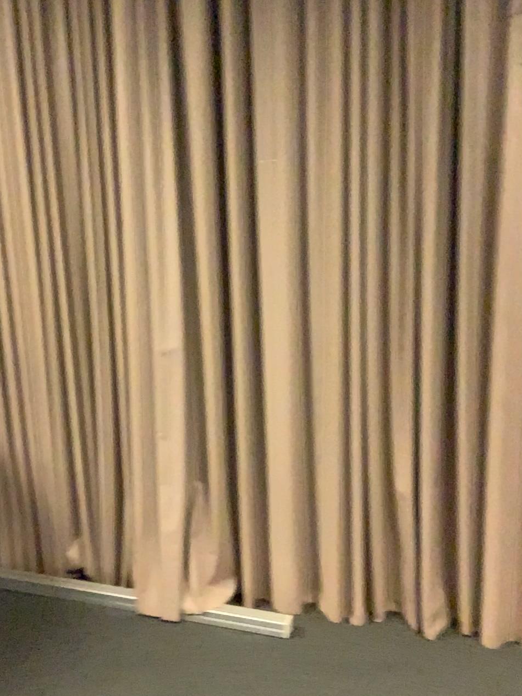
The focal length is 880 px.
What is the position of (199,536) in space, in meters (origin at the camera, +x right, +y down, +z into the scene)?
(-0.19, 0.59, 2.75)

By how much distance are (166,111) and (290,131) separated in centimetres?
35

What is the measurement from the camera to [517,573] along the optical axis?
2514mm

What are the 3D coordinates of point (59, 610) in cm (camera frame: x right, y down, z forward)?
(-64, 83, 276)

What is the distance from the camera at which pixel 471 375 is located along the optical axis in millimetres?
2454

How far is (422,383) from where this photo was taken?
2513 mm

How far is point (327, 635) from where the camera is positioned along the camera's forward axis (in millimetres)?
2644

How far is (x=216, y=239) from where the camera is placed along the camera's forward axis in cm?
251

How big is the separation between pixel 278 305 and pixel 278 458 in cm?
47

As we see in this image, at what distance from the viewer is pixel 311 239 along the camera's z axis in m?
2.47

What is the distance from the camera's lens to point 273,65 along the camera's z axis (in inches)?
92.4

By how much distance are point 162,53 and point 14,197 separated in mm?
642

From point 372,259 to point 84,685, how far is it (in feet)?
4.65

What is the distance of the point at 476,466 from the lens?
252cm

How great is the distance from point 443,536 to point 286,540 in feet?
1.54

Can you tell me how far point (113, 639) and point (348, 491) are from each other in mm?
832

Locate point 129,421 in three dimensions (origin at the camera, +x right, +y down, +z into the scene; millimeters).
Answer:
(-399, 221, 2653)

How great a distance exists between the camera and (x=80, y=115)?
8.31 ft
